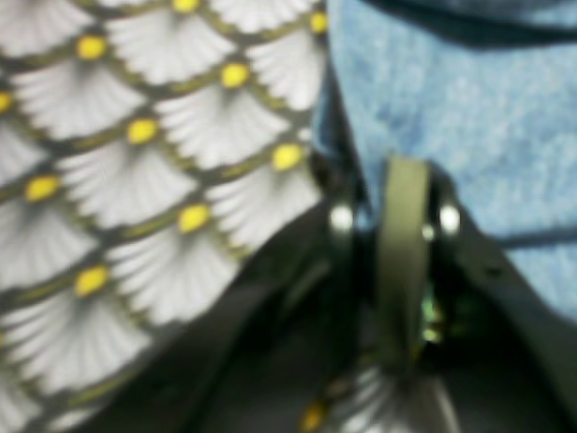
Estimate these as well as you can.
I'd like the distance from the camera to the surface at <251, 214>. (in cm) Roughly 13.3 cm.
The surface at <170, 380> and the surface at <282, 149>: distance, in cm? Roughly 8.1 cm.
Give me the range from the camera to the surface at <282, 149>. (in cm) Roughly 13.6 cm.
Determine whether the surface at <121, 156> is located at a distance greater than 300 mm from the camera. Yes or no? No.
